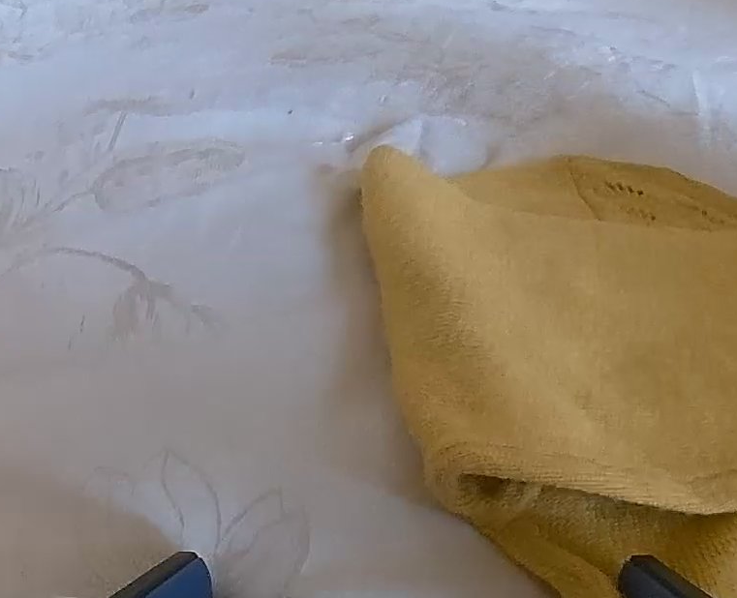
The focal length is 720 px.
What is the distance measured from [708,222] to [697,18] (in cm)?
42.4

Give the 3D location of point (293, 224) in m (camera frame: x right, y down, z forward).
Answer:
(-0.024, -0.024, 0.230)

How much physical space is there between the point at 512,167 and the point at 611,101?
109 mm

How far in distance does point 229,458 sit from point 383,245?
0.262ft

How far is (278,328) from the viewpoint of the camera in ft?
0.623

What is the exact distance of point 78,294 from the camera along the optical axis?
201 mm

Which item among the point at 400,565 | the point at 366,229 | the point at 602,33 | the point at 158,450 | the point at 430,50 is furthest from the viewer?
the point at 602,33

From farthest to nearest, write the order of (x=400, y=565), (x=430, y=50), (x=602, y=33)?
(x=602, y=33) → (x=430, y=50) → (x=400, y=565)

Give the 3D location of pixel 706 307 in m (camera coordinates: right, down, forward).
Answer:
(0.091, 0.000, 0.181)

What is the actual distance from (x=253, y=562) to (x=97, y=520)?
0.035m

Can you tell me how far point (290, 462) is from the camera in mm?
151

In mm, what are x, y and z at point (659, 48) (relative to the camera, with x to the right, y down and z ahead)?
(193, -176, 444)

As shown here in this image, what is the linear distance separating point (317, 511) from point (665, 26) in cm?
52.4

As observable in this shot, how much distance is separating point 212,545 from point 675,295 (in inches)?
5.31

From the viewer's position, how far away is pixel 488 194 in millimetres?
248

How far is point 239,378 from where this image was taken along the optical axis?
173 mm

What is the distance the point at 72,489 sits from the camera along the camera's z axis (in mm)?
142

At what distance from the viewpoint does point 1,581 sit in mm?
121

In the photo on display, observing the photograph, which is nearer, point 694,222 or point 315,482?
point 315,482

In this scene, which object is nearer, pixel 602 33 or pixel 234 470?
pixel 234 470

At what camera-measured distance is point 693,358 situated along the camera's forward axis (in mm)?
163

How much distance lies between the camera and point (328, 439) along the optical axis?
0.516ft

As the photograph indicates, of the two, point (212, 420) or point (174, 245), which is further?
point (174, 245)
